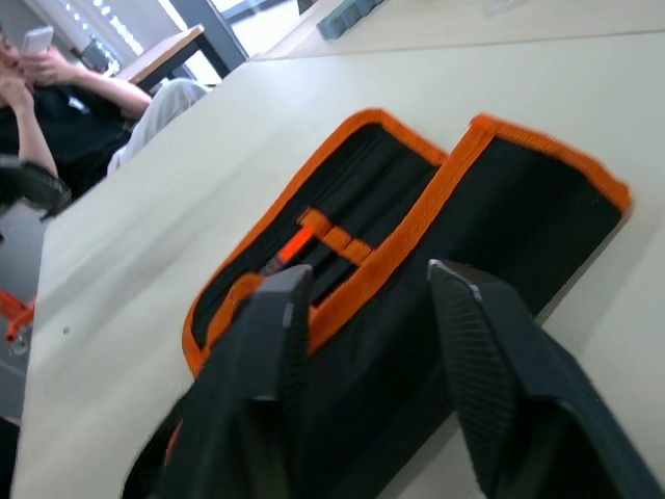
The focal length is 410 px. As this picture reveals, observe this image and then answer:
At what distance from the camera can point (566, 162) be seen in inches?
5.21

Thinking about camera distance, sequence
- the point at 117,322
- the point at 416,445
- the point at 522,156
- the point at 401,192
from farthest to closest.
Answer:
the point at 117,322 → the point at 401,192 → the point at 522,156 → the point at 416,445

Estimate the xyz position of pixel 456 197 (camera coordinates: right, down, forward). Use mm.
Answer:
(42, -17, 143)

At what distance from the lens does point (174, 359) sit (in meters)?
0.200

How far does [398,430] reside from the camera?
111mm

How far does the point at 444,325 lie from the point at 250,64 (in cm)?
58.8

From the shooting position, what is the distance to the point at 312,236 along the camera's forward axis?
200mm

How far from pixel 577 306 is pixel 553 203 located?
3.3 centimetres

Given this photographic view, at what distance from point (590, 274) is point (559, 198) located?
26 millimetres

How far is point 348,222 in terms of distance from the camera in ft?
0.638

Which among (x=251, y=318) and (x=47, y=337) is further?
(x=47, y=337)

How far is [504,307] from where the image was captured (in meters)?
0.070

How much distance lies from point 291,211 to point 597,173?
13.8 centimetres

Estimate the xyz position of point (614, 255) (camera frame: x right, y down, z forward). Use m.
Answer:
(0.084, 0.002, 0.124)

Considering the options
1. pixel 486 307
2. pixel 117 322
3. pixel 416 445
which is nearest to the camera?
pixel 486 307

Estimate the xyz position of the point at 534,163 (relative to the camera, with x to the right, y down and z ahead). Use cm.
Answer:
(6.5, -2.7, 13.4)

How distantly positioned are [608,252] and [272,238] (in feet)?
0.478

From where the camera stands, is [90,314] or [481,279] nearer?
[481,279]

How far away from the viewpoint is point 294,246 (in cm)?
20.2

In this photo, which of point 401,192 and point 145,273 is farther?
point 145,273

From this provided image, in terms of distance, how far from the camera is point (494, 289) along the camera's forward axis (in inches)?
2.93

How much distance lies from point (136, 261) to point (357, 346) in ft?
0.816

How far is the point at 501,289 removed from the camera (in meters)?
0.074
